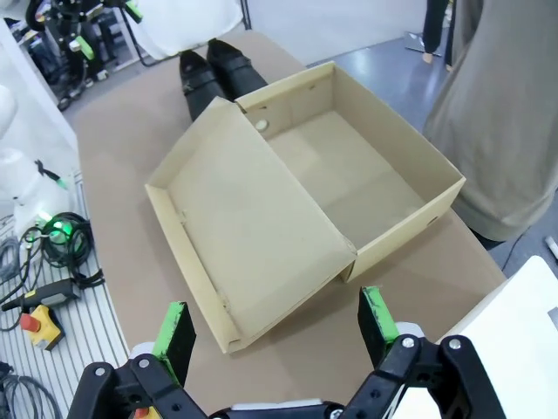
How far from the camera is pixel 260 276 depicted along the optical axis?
16.85 inches

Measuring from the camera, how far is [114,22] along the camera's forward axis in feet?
7.851

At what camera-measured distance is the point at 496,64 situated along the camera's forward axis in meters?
0.396

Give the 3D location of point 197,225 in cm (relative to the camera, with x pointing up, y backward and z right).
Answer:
(-1.6, -51.7, -13.8)

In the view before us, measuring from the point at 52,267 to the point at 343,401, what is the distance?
0.735 metres

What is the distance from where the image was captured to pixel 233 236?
0.464 metres

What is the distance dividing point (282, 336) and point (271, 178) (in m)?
0.226

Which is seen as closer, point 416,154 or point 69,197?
point 416,154

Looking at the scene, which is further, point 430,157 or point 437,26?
point 437,26

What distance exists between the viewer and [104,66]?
242.1 cm

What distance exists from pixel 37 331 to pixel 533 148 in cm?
105.3

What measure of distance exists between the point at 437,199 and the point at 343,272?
166mm

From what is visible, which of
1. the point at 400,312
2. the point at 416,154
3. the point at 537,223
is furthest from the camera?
the point at 537,223

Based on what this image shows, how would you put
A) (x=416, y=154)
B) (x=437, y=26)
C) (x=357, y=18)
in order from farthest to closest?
(x=357, y=18) > (x=437, y=26) > (x=416, y=154)

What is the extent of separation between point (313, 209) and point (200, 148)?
0.248 m

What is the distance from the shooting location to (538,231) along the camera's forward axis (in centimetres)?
127.6

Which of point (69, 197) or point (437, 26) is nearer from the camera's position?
point (69, 197)

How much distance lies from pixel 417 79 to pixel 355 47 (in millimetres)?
583

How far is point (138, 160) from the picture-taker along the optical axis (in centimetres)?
62.7

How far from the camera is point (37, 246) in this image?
634 millimetres

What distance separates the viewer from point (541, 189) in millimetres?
440

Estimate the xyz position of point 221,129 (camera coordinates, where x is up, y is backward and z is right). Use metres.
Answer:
(0.142, -0.500, -0.095)

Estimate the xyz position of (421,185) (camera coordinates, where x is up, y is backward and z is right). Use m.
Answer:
(0.053, -0.504, 0.244)
